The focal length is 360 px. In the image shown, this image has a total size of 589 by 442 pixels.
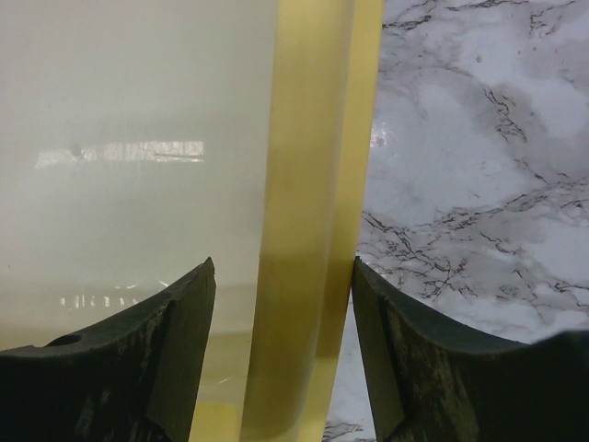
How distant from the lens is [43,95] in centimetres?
19.6

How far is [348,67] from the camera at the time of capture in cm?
11.3

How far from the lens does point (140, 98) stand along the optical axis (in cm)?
19.9

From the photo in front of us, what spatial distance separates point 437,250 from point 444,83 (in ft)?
0.33

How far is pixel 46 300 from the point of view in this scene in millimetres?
219

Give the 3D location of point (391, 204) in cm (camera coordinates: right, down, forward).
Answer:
(5.8, -1.1, 22.3)

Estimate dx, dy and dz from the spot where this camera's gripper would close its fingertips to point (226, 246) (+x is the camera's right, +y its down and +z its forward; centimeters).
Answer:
(-3.7, -0.5, 7.2)

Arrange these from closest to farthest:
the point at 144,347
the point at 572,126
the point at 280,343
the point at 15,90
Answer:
1. the point at 144,347
2. the point at 280,343
3. the point at 15,90
4. the point at 572,126

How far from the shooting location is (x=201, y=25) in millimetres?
194

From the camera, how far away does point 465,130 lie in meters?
0.22

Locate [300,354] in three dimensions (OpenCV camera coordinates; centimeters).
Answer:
(0.1, 4.4, 12.0)

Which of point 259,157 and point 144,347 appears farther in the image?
point 259,157

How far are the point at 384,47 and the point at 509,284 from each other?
0.566ft

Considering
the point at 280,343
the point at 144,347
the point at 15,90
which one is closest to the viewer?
the point at 144,347

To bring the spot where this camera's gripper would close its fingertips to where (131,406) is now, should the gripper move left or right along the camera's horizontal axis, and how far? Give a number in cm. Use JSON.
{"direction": "left", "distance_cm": 2.8}

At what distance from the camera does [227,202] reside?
21.5 cm

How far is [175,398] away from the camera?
0.321 ft

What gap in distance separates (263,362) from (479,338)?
0.07m

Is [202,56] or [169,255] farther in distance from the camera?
[169,255]

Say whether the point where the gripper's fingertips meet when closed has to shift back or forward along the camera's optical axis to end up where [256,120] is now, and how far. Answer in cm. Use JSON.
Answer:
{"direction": "forward", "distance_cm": 5.7}

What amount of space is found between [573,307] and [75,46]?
351 mm

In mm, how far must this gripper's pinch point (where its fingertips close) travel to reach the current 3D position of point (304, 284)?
35

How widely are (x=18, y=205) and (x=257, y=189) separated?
0.14m

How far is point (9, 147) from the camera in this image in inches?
7.88

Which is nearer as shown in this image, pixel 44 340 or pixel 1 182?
pixel 1 182

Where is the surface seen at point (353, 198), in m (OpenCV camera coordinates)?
(0.020, -0.009, 0.126)

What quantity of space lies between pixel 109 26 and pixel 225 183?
10.3 cm
